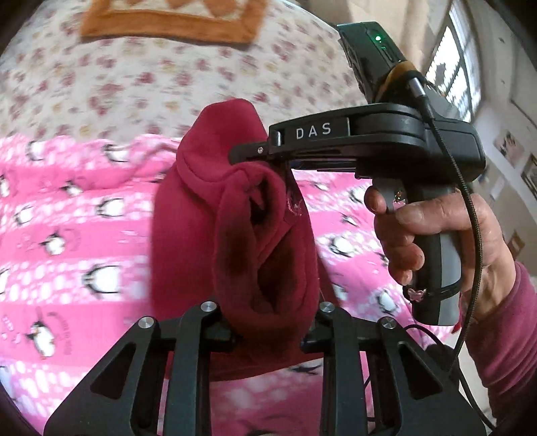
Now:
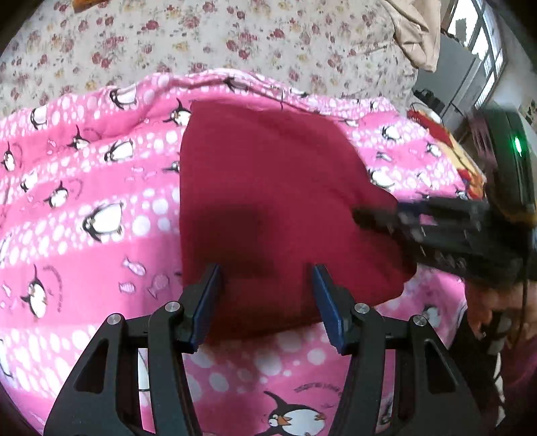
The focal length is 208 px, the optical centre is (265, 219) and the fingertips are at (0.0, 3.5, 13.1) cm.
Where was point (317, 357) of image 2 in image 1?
[280, 394]
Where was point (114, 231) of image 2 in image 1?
[113, 291]
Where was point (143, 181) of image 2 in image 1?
[136, 246]
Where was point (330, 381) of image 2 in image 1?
[291, 413]
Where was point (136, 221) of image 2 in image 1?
[132, 285]
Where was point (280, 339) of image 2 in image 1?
[251, 382]
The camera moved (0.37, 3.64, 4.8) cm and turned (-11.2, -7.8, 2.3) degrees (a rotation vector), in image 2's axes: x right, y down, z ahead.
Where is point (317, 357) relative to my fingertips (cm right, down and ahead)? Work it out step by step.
Match in image 1: (280, 394)
Lens distortion: too large to triangulate
Depth ≈ 12.7 cm
Right of the camera ≈ 3.9 cm
Down from the camera ≈ 10.3 cm
Offset = (right, down, depth) - fingertips = (3.9, 10.3, 12.7) - (0.0, 3.5, 13.1) = (3.9, 6.8, -0.4) cm
Between the fingers? no
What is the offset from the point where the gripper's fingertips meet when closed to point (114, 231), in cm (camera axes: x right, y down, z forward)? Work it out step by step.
Match in image 1: (113, 291)
Lens distortion: too large to triangulate
Depth ≈ 15.3 cm
Right of the camera ≈ -13.8 cm
Down from the camera ≈ 1.0 cm
Offset = (right, down, depth) - fingertips = (-13.8, 1.0, 15.3) - (0.0, 3.5, 13.1) = (-13.8, -2.5, 2.2) cm
Between the fingers? no
